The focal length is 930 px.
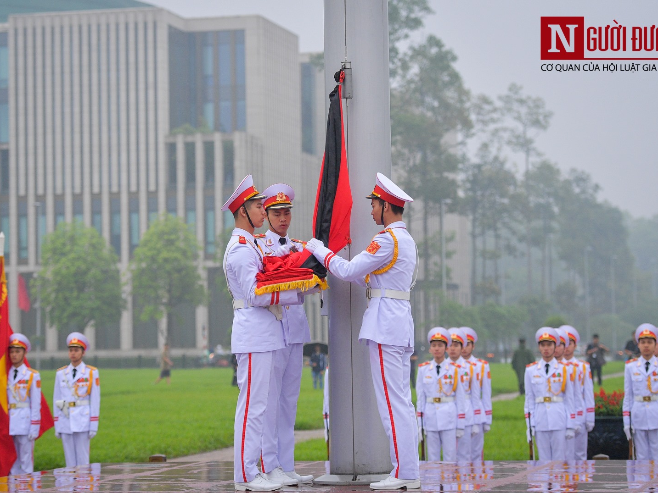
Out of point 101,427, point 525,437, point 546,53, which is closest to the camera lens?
point 525,437

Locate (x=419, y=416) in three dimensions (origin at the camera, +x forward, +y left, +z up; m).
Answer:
(11.11, -1.08, -2.03)

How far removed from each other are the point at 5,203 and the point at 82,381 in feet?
188

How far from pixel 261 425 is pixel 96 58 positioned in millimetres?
61363

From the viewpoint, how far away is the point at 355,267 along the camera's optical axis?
6.43 metres

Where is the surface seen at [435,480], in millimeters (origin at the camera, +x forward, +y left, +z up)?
(7001, -799, -1756)

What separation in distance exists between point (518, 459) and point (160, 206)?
2047 inches

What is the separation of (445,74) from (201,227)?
63.0 feet

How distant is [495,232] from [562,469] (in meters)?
58.5

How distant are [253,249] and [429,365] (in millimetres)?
5250

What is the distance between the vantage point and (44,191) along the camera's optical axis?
64.2m

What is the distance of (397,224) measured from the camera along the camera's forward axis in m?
6.62

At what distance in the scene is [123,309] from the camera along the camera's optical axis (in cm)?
5734

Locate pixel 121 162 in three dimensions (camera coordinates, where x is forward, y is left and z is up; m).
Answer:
(64.10, 14.30, 5.79)

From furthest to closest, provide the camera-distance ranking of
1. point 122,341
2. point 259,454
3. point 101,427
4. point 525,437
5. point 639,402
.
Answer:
point 122,341 → point 101,427 → point 525,437 → point 639,402 → point 259,454

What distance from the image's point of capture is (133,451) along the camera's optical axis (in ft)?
51.9

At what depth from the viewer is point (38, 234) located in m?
63.7

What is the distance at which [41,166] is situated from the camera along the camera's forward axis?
6435 cm

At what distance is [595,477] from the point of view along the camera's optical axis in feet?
23.3

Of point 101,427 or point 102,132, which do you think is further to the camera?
point 102,132

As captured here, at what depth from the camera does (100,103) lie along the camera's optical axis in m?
64.6

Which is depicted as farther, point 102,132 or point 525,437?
point 102,132

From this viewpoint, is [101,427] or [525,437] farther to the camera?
[101,427]
